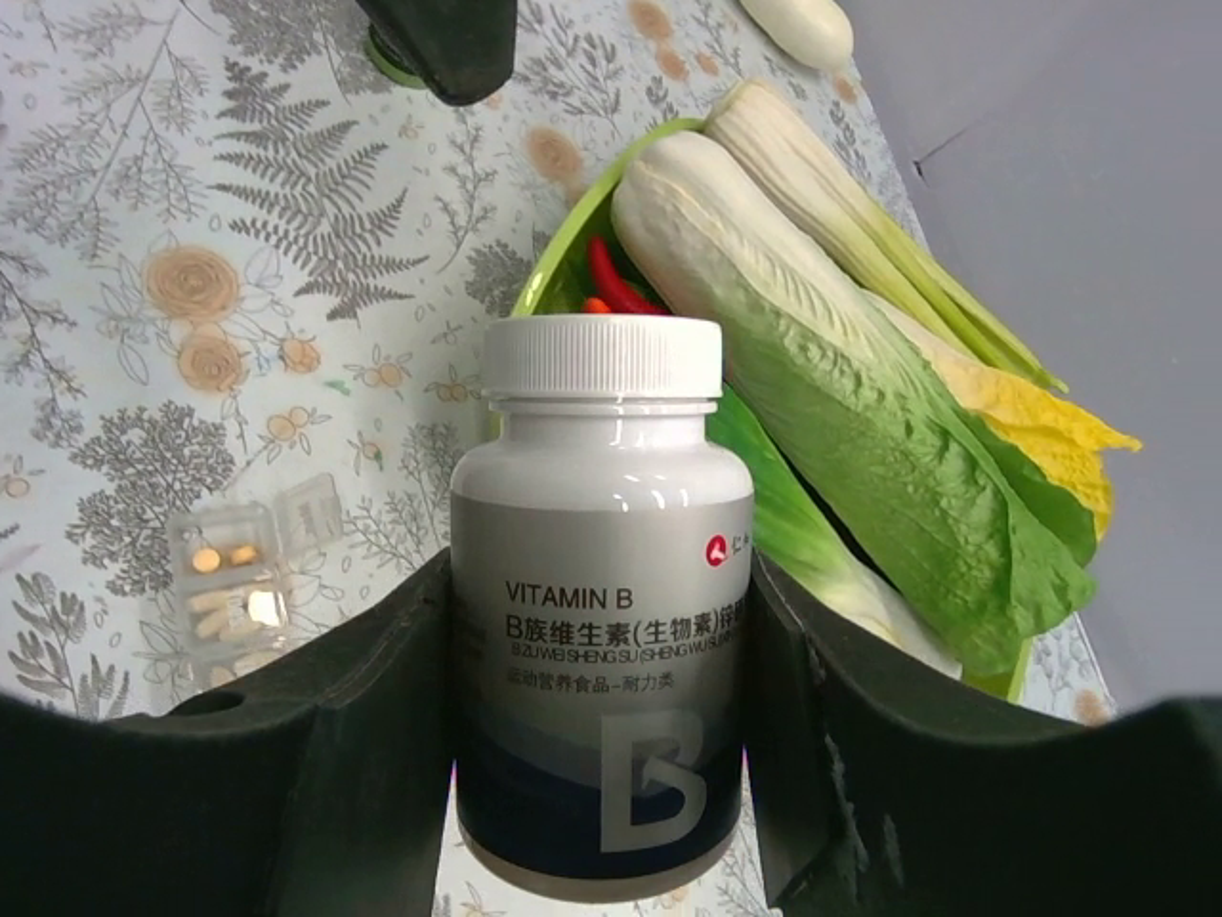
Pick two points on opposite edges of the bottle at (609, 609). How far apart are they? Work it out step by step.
Physical span ≈ 4.4 cm
Opposite edges: (457, 609), (743, 609)
Span in pixels = 743 - 457 = 286 px
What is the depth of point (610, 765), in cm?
10.6
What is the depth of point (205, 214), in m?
0.363
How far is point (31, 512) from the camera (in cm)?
29.4
